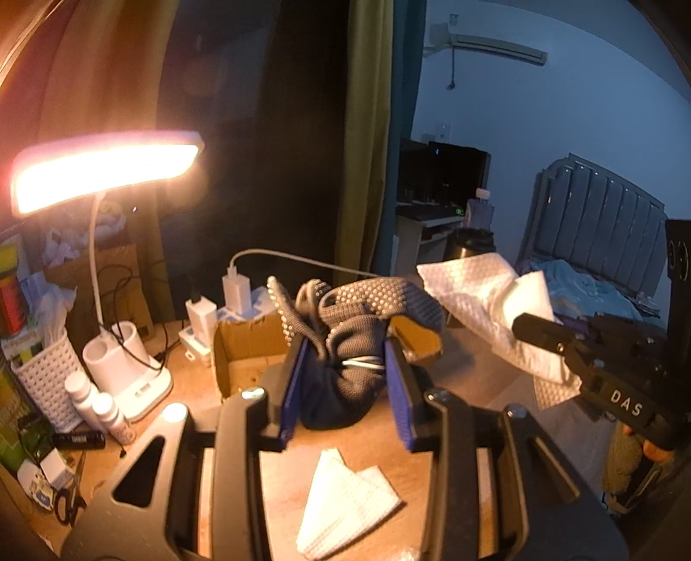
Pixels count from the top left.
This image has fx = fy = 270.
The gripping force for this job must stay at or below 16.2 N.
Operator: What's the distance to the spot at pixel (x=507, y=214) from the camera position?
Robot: Around 1725 mm
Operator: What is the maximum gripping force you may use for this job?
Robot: 16.2 N
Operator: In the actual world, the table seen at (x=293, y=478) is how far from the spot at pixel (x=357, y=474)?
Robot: Around 64 mm
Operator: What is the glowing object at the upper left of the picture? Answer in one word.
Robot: Lamp
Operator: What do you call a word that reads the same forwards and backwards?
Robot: A word that reads the same in both directions is called a palindrome.
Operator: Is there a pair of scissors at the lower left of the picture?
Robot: Yes, there is a pair of scissors at the lower left.
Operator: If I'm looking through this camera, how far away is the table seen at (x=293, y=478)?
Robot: Around 203 mm
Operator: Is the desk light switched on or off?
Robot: Switched on
